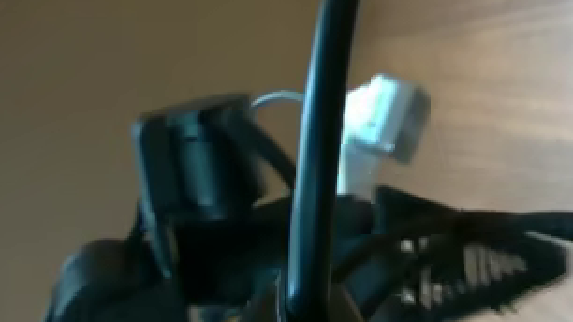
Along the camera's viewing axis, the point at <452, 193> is 70 cm out.
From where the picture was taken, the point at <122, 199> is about 91 cm away.
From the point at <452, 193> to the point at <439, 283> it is 46 cm.
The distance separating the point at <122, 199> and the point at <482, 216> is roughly 73 cm.
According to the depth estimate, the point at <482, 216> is 26 cm from the camera.
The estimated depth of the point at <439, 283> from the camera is 26 cm.
